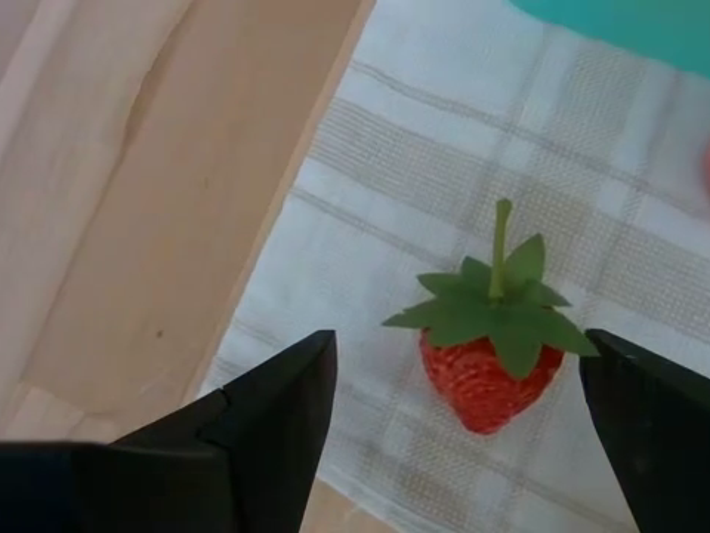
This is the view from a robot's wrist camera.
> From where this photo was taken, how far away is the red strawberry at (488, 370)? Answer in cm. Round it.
9 centimeters.
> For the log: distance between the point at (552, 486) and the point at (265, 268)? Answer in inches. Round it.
4 inches.
